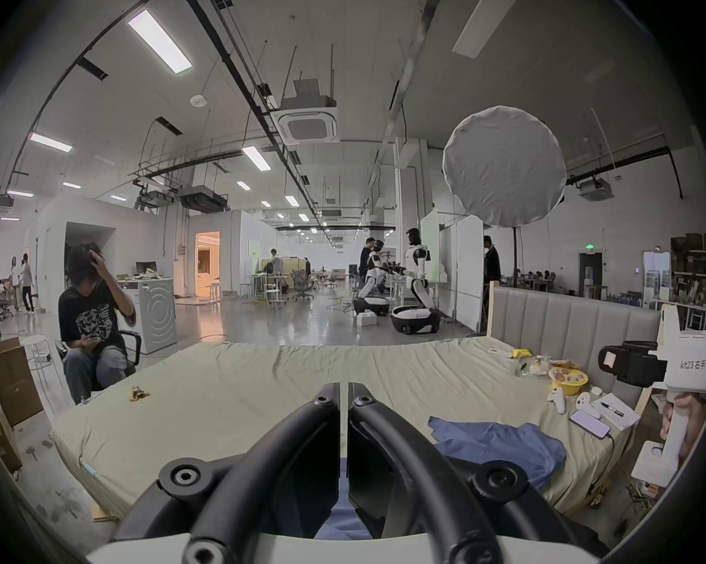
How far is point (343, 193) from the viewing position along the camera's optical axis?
8.251 meters

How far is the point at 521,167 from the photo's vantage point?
1.008m

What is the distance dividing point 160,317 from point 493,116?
3.511 meters

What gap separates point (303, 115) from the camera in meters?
2.730

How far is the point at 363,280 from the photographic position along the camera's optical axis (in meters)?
4.887

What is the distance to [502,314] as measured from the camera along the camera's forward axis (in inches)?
48.24

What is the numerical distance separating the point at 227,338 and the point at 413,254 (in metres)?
2.991

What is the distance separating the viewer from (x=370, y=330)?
3.494m

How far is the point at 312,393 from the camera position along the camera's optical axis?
741 millimetres

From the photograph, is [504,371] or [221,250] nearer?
[504,371]

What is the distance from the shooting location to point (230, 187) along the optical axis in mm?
6875

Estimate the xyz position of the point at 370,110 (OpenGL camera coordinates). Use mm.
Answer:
(517, 4528, -4775)

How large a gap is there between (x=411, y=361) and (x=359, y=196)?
813.6 cm

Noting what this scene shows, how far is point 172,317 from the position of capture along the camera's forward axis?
2.175m

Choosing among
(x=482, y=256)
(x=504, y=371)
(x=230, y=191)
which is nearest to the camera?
(x=504, y=371)

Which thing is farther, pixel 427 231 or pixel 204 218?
pixel 204 218

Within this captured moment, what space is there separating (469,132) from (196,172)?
26.724 ft

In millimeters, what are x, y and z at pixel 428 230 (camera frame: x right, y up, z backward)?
(1616, 1103, -4586)

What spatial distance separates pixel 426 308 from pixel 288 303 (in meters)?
4.050

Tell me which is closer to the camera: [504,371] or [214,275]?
[504,371]

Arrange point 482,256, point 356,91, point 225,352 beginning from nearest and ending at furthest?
point 225,352 < point 482,256 < point 356,91

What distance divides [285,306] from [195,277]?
148.04 inches

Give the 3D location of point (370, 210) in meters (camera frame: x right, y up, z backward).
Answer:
(0.656, 2.625, -7.982)
